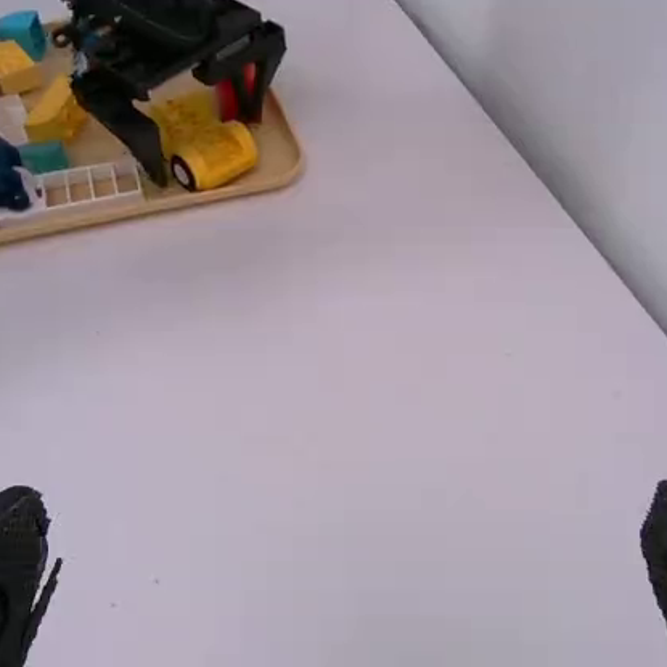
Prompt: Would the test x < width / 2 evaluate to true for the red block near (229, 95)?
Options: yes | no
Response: yes

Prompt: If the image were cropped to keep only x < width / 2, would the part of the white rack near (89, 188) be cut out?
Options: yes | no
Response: no

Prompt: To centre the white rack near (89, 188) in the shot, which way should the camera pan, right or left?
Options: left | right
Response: left

